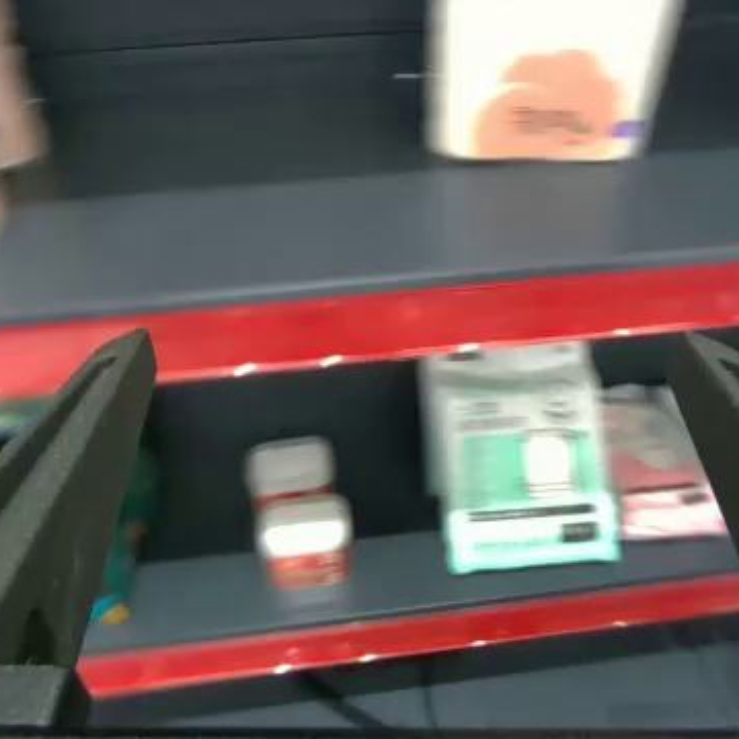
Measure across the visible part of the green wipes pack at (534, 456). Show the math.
Real size ≈ 18.0 cm
Endpoints: (429, 466), (603, 450)
Size in pixels = √((603 - 429)² + (466 - 450)²) = 175 px
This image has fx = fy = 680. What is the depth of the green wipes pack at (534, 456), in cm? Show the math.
Distance = focal length · real size / size in pixels = 680 · 18.0 / 175 = 69.9 cm
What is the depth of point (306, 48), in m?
0.584
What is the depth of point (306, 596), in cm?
67.5
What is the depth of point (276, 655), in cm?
65.6
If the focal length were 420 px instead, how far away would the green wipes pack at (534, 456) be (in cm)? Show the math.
Distance = focal length · real size / size in pixels = 420 · 18.0 / 175 = 43.2 cm
